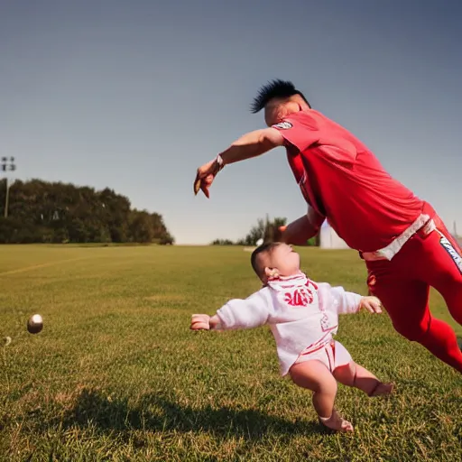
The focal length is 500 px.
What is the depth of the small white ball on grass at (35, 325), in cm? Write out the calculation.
Opposite edges: (35, 313), (35, 333)
True size ≈ 23.1 cm
Size in pixels = 333 - 313 = 20 px
Distance from the camera = focal length × true size / size in pixels = 500 × 23.1 / 20 = 577.5 cm
